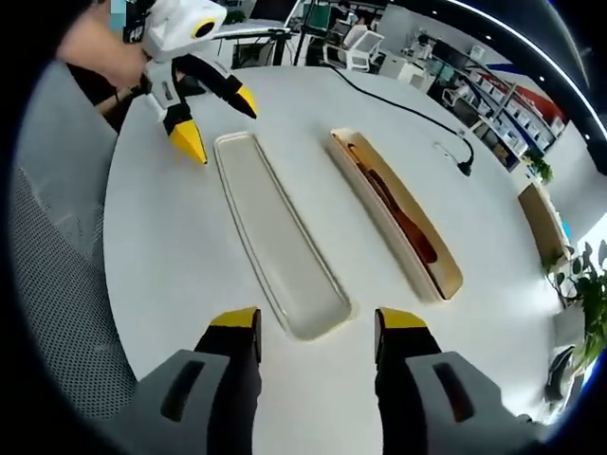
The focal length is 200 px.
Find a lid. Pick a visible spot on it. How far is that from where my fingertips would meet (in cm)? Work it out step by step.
Where the fingertips would meet: at (330, 303), depth: about 12.8 cm
Lid: at (275, 227), depth: about 17.7 cm
Forward = object depth - fingertip depth = 17.7 - 12.8 = 4.9 cm
Right of the fingertips: about -4.5 cm
Down from the fingertips: about -5.0 cm
Straight-line distance = sqrt(forward^2 + right^2 + down^2) = sqrt(4.9^2 + (-4.5)^2 + (-5.0)^2) = 8.3 cm
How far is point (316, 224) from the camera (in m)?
0.188
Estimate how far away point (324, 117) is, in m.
0.309
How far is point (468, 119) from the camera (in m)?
3.537
